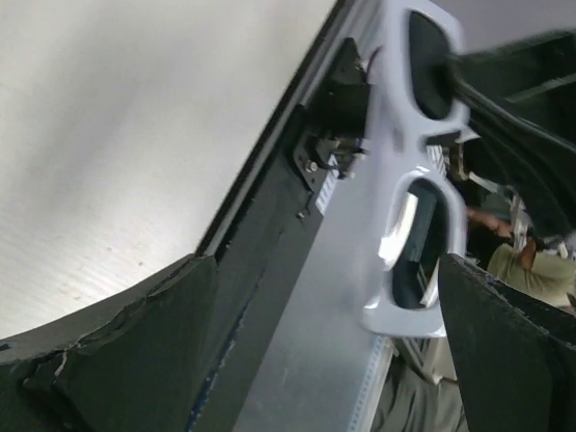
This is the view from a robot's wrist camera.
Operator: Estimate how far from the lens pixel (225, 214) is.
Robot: 412 millimetres.
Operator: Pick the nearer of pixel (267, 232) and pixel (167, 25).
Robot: Pixel (167, 25).
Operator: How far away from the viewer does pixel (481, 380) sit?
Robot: 103 millimetres.
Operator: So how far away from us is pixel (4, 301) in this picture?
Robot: 258 millimetres.
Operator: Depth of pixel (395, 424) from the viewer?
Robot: 1010 millimetres.
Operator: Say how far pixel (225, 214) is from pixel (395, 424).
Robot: 823 millimetres.
